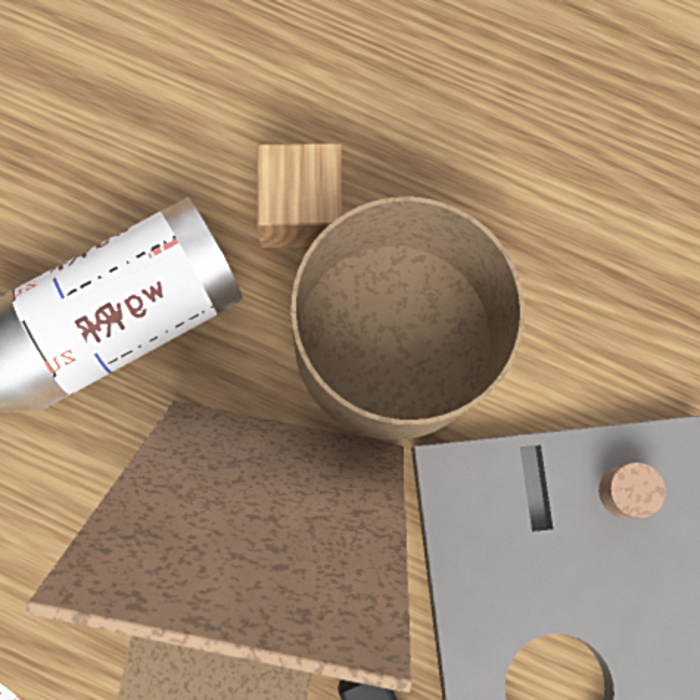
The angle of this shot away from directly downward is 10 degrees.
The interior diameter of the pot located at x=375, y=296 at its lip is 0.10 m.
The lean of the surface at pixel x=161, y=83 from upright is 90 degrees.
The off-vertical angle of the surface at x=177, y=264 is 78 degrees.
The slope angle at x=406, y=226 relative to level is 90 degrees.
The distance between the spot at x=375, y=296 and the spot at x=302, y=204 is 0.06 m.
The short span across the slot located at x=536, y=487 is 0.01 m.
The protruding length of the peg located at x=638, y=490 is 0.02 m.
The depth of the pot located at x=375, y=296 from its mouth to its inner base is 0.07 m.
